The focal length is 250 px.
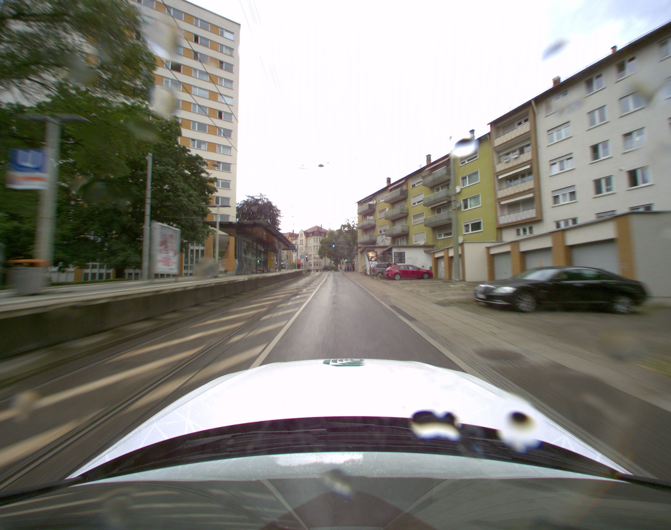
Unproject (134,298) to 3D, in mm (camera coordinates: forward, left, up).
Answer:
(6424, 5267, -889)

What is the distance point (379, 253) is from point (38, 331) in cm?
3484

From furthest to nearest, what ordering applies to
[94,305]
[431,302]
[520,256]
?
[520,256] → [431,302] → [94,305]

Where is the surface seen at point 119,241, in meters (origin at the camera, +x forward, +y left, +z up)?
(20.22, 17.81, 1.74)

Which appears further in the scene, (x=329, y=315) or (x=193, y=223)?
(x=193, y=223)

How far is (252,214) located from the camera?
5723 cm

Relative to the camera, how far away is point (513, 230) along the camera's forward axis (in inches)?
981

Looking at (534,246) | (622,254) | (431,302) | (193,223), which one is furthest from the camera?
(193,223)

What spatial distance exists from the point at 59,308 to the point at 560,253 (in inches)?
752

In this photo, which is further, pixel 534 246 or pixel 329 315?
pixel 534 246

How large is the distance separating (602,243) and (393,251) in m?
22.4

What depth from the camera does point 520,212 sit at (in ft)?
78.7

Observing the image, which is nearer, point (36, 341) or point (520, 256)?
point (36, 341)

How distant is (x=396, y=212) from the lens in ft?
124

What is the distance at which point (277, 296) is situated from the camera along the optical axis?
11949 millimetres

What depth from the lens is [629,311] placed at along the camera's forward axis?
804 cm

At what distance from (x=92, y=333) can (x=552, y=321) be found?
10.5m

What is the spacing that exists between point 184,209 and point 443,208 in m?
29.3

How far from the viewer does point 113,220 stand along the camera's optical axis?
19.7m

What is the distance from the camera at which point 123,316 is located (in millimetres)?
6090

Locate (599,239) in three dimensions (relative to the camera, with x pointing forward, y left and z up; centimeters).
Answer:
(1164, -1201, 108)

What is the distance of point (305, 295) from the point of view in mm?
12463

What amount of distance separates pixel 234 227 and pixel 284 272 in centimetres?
856
